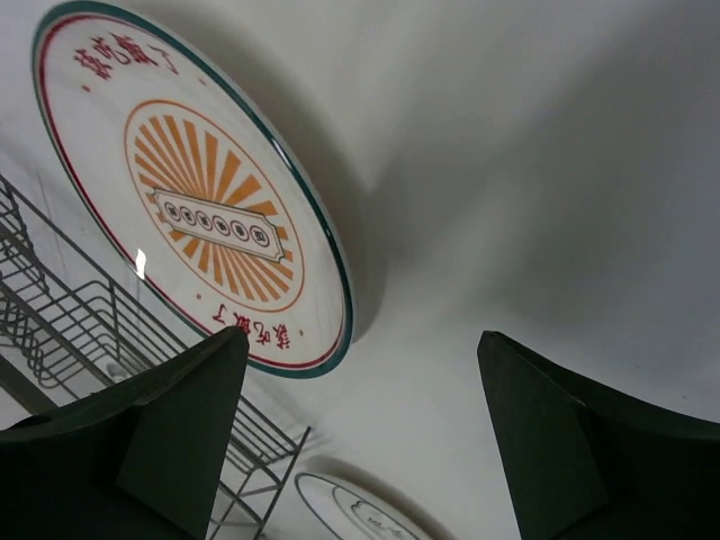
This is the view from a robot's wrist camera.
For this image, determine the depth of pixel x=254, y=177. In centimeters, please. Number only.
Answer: 19.0
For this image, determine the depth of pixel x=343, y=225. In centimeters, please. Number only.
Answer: 18.1
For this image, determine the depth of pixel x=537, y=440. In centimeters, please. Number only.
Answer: 9.9
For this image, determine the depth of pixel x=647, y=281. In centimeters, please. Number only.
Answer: 12.5
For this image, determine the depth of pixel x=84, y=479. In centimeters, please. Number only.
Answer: 6.4
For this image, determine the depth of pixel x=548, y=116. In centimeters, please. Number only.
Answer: 11.2
